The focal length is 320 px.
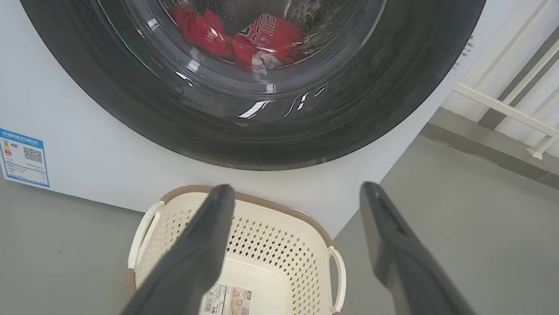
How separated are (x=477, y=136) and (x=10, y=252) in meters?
1.73

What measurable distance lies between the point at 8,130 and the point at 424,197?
42.09 inches

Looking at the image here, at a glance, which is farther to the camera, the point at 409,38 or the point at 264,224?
the point at 264,224

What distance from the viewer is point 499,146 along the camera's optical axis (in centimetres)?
152.7

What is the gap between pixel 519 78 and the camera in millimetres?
1450

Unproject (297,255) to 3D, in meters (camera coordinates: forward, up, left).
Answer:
(0.594, -0.187, -0.035)

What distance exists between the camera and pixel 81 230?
0.56 meters

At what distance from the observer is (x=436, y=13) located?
330 millimetres

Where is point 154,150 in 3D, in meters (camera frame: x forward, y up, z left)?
(0.500, 0.011, 0.192)

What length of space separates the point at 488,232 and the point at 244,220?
906 mm

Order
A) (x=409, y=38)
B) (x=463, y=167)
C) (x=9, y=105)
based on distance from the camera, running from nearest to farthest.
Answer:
(x=409, y=38)
(x=9, y=105)
(x=463, y=167)

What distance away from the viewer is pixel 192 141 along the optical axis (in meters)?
0.44

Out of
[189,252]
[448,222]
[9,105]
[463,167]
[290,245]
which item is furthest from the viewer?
[463,167]

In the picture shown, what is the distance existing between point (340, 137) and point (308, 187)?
155mm

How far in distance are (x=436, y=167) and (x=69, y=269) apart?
1.23m

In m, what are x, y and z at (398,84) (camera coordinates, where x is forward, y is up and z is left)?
(0.375, 0.087, -0.143)

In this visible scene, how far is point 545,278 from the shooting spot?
37.25 inches

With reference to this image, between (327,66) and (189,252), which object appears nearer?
(189,252)

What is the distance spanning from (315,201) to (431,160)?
35.54 inches

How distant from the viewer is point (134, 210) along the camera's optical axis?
614 millimetres

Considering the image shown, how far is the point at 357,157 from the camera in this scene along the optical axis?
1.655 feet

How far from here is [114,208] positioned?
0.61 meters
